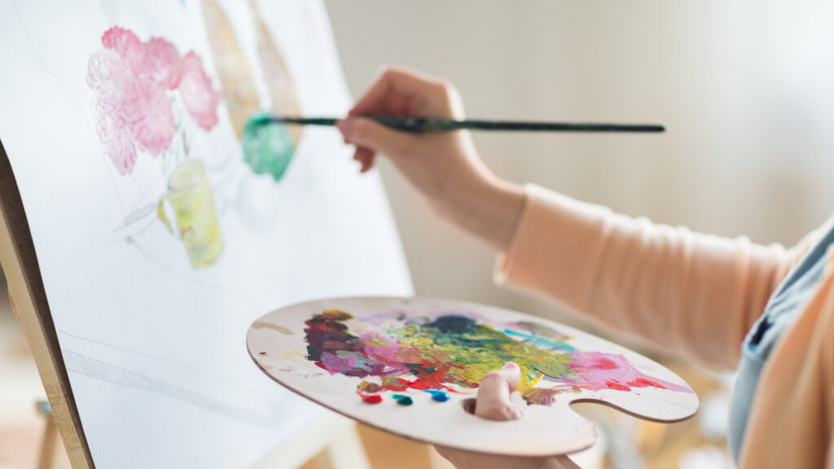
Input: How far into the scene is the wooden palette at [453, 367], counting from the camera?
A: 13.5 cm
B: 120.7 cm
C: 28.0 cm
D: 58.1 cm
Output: D
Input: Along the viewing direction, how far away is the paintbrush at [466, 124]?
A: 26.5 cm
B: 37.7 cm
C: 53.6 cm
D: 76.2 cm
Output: D
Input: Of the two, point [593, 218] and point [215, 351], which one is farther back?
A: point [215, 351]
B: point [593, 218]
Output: B
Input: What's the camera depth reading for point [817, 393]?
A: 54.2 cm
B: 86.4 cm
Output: A
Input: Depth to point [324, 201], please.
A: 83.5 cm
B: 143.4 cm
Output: A
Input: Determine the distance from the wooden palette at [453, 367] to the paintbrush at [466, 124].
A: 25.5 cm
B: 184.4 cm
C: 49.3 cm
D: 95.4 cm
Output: A
